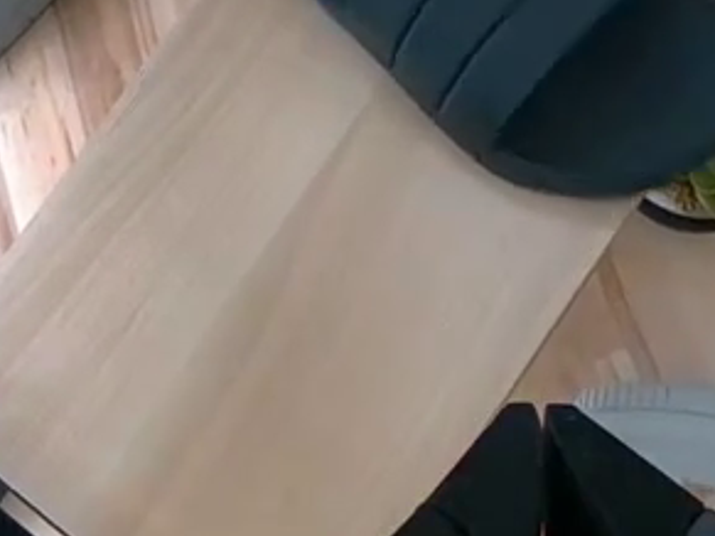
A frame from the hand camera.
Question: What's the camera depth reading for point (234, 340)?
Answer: ~310 mm

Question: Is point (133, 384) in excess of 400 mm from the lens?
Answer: No

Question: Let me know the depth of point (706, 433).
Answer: ~315 mm

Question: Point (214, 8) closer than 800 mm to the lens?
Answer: Yes

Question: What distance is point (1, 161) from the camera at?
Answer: ~535 mm

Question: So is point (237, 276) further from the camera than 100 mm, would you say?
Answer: Yes

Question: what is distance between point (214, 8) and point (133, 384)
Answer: ~154 mm

